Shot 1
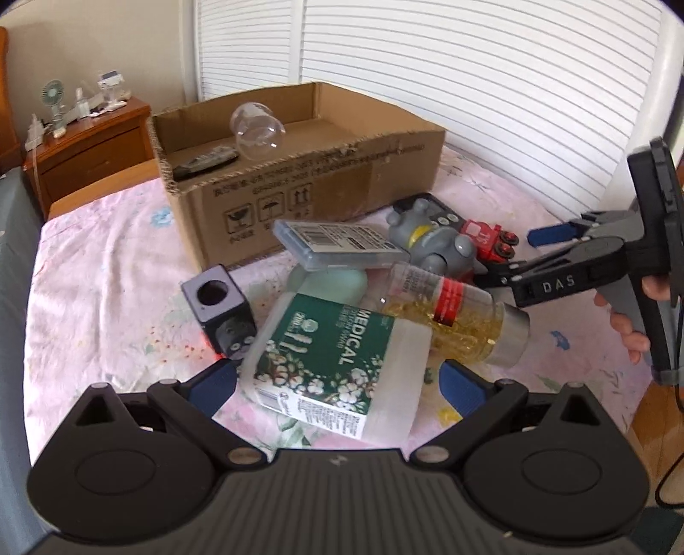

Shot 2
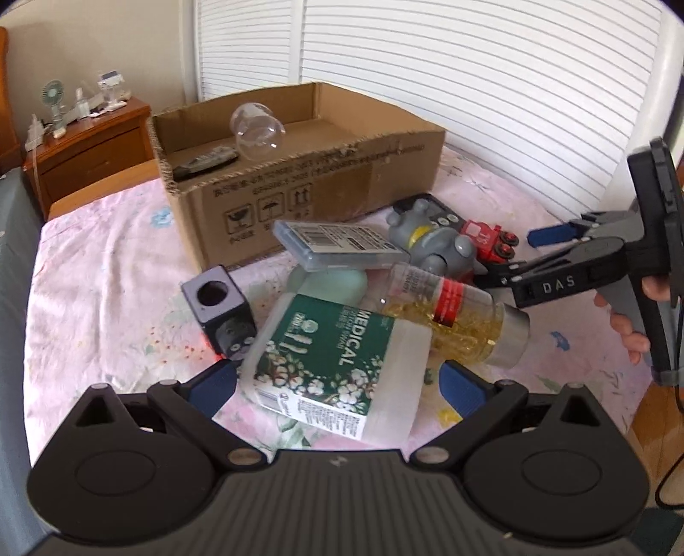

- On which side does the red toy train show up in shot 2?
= right
